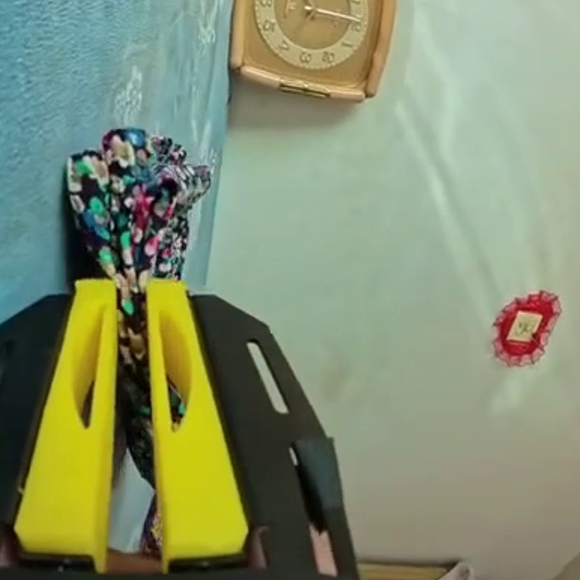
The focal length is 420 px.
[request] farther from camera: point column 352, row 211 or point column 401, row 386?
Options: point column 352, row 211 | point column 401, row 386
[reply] point column 401, row 386
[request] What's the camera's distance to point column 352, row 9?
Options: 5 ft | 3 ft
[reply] 3 ft
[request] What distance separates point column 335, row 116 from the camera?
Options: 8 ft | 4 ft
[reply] 4 ft
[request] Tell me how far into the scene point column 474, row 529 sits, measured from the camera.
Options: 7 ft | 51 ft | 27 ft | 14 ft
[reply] 7 ft
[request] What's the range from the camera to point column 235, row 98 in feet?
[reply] 4 ft
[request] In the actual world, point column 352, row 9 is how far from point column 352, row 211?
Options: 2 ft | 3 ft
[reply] 2 ft
